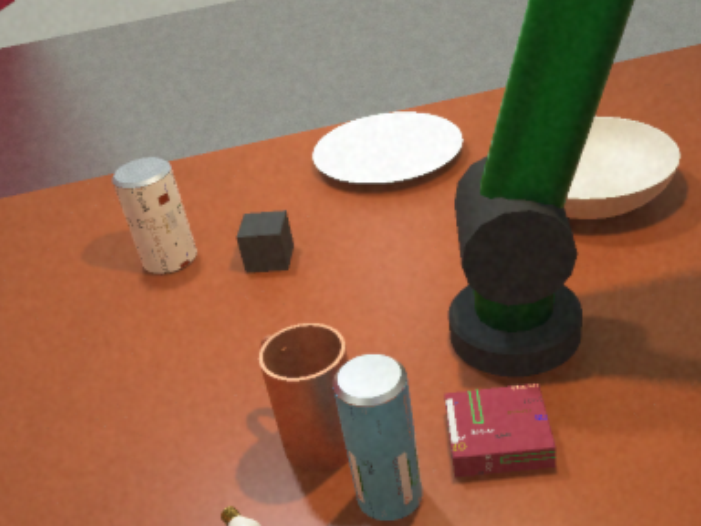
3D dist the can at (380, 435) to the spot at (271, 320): 13 in.
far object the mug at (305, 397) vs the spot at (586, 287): The spot at (586, 287).
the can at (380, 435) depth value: 23 in.
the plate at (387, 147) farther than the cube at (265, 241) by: 9 in.
